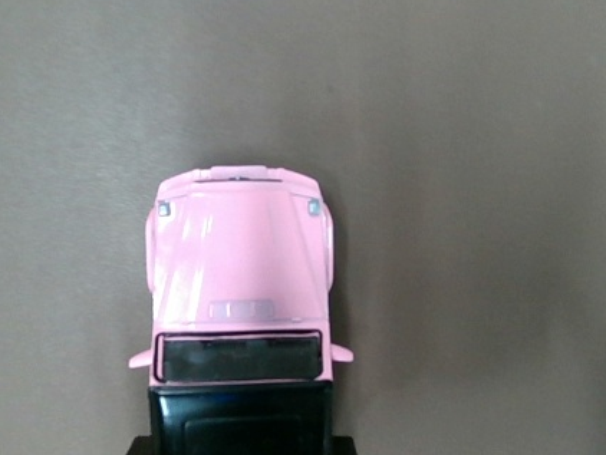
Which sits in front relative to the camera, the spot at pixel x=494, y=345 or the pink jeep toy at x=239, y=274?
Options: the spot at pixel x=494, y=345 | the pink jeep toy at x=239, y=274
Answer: the pink jeep toy at x=239, y=274
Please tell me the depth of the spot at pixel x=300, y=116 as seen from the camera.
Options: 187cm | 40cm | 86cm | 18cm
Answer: 18cm
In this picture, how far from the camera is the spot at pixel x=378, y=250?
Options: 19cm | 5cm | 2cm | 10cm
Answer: 19cm
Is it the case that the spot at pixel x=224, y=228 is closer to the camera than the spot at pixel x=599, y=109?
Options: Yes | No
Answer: Yes
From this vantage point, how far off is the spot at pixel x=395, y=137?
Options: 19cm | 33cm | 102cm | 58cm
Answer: 19cm
